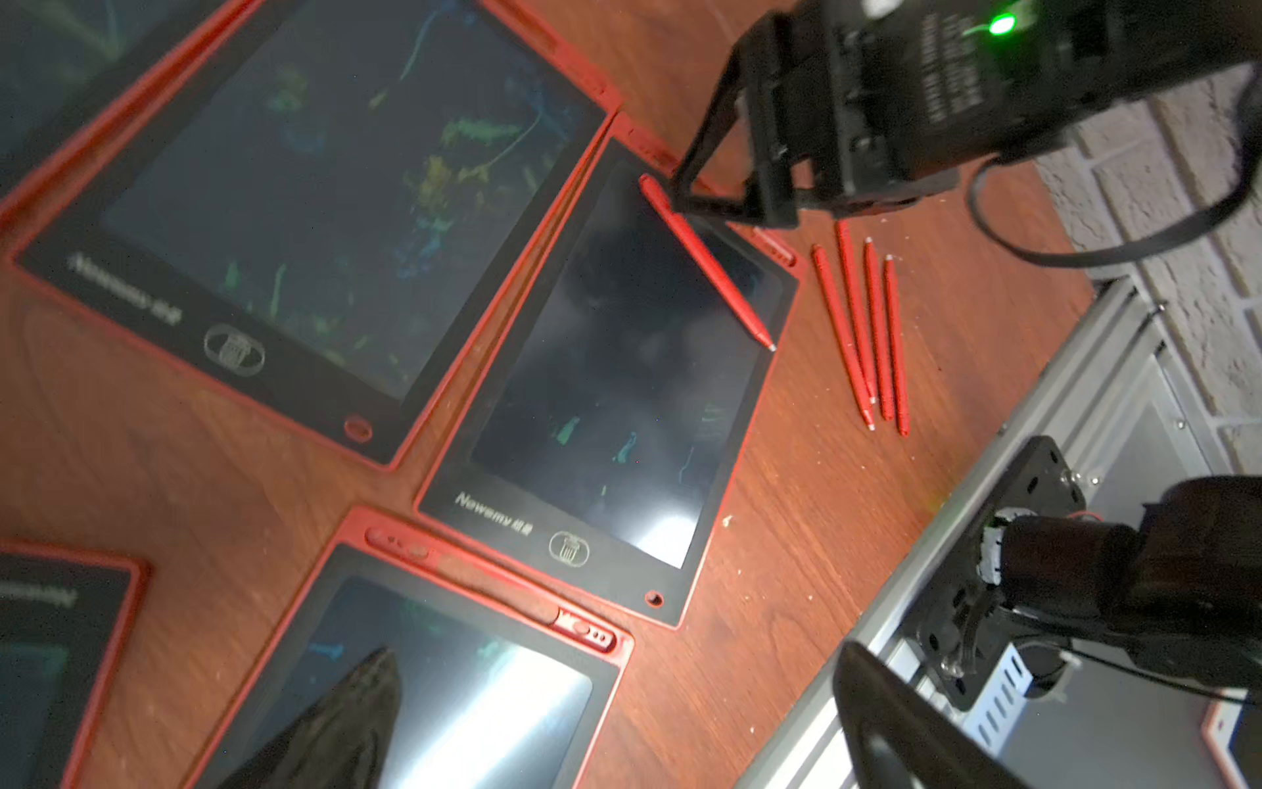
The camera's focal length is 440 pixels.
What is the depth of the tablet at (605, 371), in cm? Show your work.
Actual span ~ 13.7 cm
Endpoints: (514, 324), (742, 442)
Span in the image = sqrt((742 - 514)**2 + (442 - 324)**2) = 257 px
Distance = focal length * actual span / span in the image = 440 * 13.7 / 257 = 23.5 cm
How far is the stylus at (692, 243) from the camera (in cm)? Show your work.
Actual span ~ 11.4 cm
Endpoints: (642, 176), (769, 347)
Span in the image = sqrt((769 - 642)**2 + (347 - 176)**2) = 213 px
Distance = focal length * actual span / span in the image = 440 * 11.4 / 213 = 23.5 cm
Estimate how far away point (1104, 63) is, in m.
0.123
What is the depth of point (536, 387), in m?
0.212
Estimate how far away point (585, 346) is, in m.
0.222
